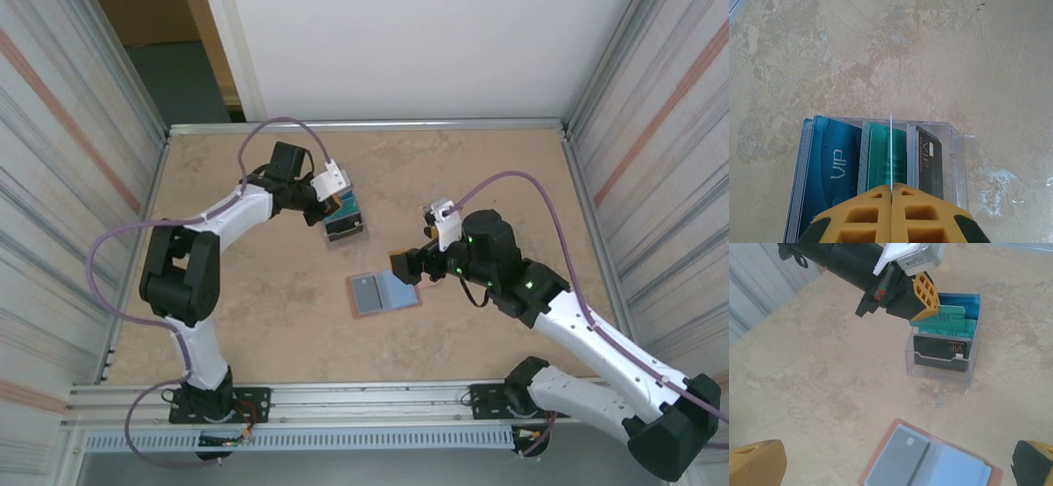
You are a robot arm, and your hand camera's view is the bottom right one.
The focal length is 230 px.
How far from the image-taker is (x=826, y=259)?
10.09 inches

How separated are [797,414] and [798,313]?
12.06 inches

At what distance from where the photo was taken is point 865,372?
16.91 inches

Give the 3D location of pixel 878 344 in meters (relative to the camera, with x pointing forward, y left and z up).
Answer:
(0.461, 0.025, 0.039)

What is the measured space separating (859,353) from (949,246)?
377mm

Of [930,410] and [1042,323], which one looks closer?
[930,410]

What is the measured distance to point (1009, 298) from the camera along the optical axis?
431 millimetres

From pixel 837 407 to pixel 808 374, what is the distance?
0.112m

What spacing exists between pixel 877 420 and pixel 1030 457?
0.298 meters

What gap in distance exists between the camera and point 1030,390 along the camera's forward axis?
1.055 ft

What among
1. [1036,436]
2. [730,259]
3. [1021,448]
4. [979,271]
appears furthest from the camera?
[730,259]

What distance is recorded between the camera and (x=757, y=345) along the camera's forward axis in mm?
578

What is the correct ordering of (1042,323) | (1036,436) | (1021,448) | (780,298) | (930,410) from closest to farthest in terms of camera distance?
(1021,448)
(1036,436)
(930,410)
(1042,323)
(780,298)

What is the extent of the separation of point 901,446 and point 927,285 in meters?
0.222

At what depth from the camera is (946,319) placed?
14.14 inches

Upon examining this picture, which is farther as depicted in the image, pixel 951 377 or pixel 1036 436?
pixel 951 377

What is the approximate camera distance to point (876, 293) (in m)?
0.259

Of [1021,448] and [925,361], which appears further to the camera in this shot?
[925,361]

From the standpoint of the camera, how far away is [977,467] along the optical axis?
27.6 cm

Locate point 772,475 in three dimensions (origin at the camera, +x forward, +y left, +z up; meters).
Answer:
(0.087, 0.045, -0.042)

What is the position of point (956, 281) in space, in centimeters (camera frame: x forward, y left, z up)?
(50.5, -14.5, 18.3)

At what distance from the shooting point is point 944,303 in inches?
14.75

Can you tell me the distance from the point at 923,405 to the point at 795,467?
8.68 inches
